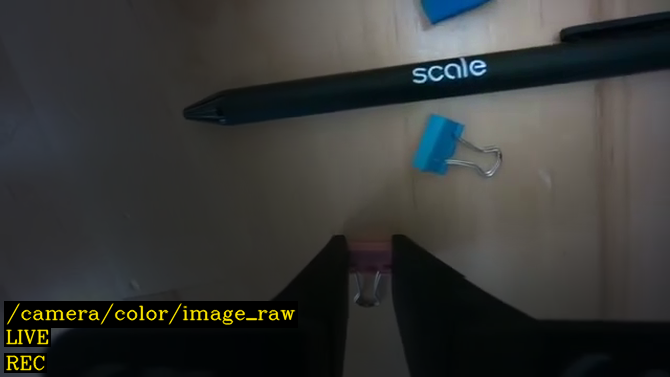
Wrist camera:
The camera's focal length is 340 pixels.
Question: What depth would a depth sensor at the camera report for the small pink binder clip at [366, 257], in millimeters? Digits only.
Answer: 100

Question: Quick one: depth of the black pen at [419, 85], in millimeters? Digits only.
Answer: 83

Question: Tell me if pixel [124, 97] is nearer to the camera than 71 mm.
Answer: no

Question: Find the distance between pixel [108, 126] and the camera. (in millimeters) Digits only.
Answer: 98

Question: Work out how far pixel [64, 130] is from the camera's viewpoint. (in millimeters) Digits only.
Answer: 99

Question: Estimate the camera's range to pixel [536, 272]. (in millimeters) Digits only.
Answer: 103

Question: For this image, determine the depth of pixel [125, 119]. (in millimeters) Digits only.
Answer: 97

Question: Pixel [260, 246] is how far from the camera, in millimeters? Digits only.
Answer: 107

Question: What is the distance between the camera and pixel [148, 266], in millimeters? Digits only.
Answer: 113

